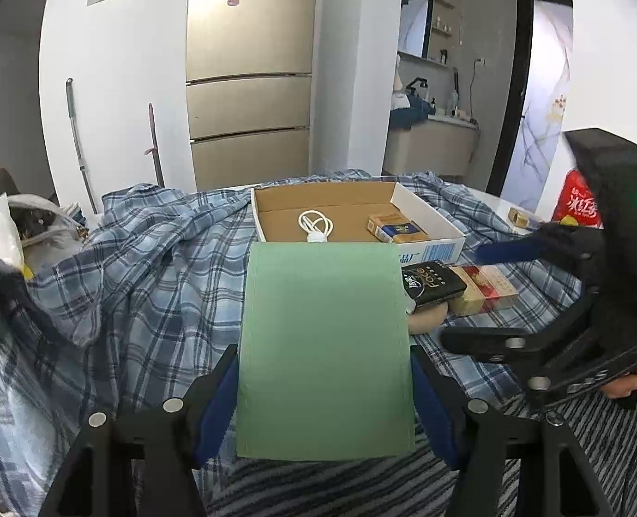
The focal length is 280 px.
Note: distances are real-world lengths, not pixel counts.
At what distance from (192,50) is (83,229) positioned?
90.3 centimetres

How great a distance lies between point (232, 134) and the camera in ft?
3.499

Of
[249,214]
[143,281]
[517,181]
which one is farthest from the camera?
[517,181]

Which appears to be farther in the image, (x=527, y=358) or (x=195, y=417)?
(x=527, y=358)

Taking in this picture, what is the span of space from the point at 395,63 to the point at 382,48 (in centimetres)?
11.7

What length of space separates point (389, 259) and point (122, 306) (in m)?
0.248

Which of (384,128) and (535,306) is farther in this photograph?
(384,128)

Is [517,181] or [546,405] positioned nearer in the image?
[546,405]

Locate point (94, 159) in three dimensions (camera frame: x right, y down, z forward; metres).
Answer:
(-1.285, -0.590, 1.181)

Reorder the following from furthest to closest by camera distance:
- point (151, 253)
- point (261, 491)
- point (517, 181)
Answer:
point (517, 181)
point (151, 253)
point (261, 491)

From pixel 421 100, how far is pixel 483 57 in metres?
0.948

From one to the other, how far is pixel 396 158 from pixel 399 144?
3.72 inches

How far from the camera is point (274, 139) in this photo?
3.775ft

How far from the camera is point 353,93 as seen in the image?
4.104 ft

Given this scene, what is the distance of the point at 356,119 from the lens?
132.9 cm

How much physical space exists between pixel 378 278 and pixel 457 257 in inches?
10.27

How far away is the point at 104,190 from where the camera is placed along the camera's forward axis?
4.276 feet

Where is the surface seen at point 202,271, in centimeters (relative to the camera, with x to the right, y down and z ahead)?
(-13.1, 1.3, 30.3)

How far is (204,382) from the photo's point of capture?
85mm

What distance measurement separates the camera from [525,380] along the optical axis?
0.305 feet

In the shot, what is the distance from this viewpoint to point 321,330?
0.112 metres

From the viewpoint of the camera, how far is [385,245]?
13.3 centimetres

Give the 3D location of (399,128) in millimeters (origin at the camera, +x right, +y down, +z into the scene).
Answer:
(457, -755, 1468)
